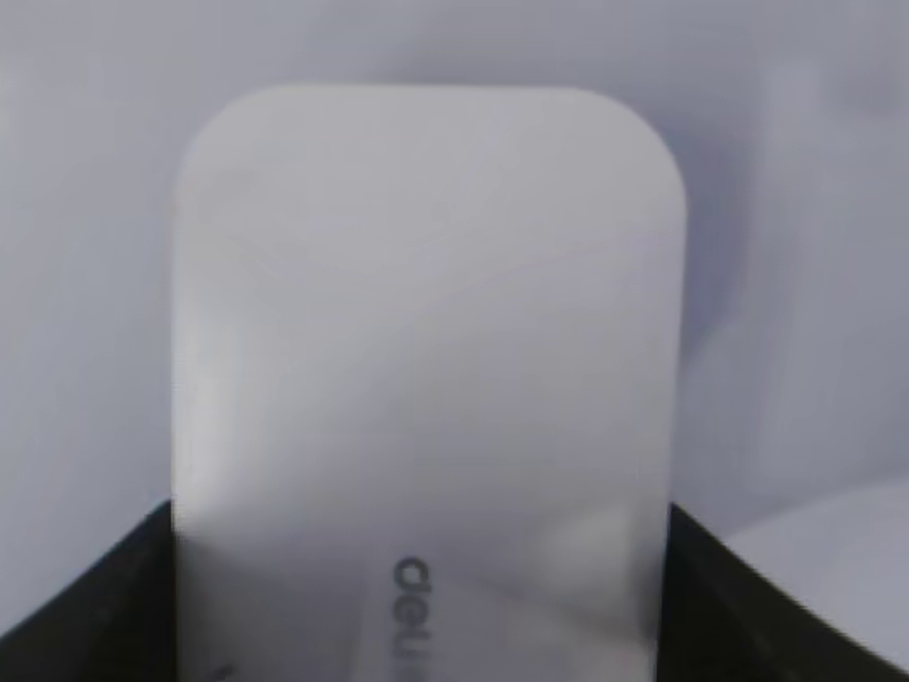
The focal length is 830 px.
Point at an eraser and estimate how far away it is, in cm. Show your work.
Position in the image: (425, 390)
Endpoints: (173, 447), (669, 455)
Apparent size = sqrt((669 - 173)**2 + (455 - 447)**2) = 496 px
Actual size ~ 5.8 cm
Depth = focal length * actual size / apparent size = 830 * 5.8 / 496 = 9.7 cm
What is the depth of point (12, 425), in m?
0.15
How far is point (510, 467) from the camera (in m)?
0.10
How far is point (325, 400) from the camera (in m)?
0.10
